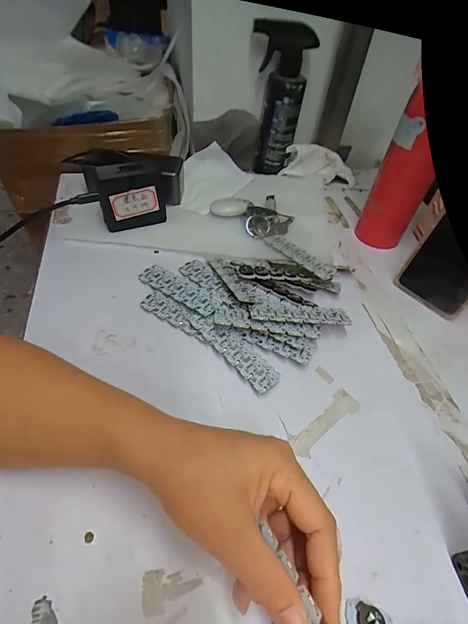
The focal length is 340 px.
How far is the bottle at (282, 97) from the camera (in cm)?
51.9
